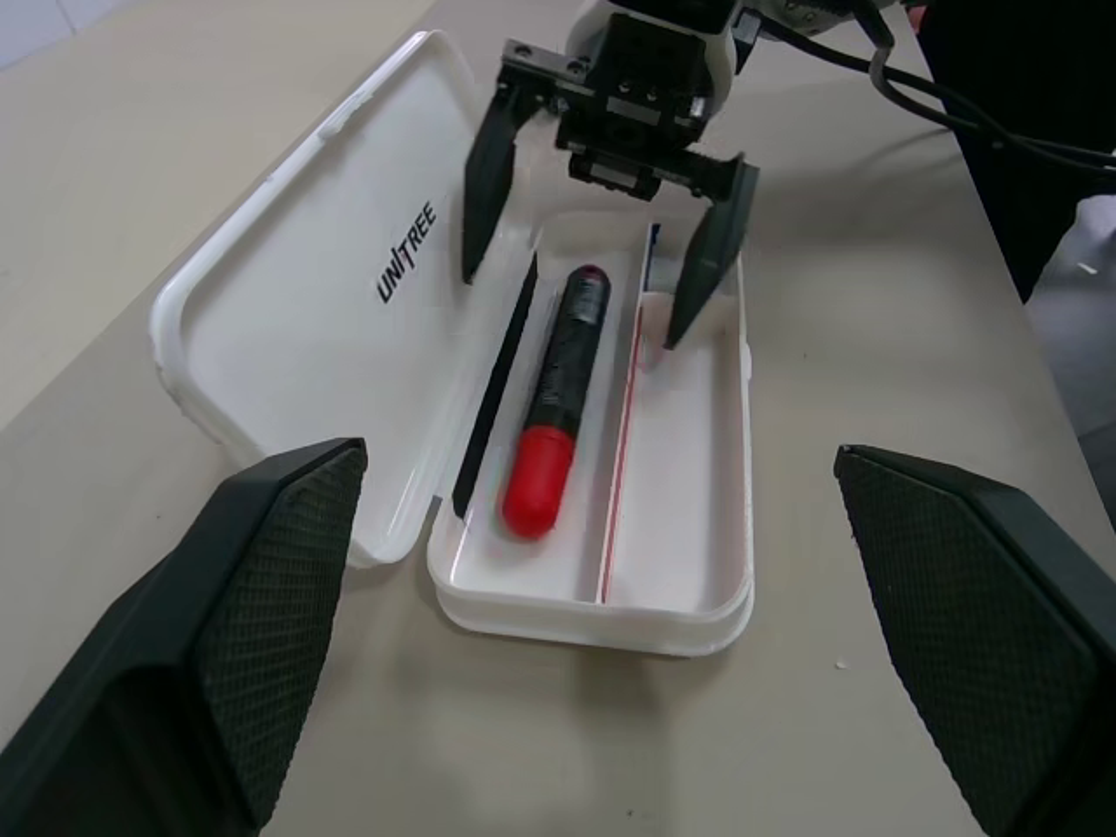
Hey, how wide's the red marker at (553, 400) (centimeters)?
=> Approx. 1.7 cm
Guess how far the red marker at (553, 400) is from the lens. Use centimeters.
=> Approx. 22.9 cm
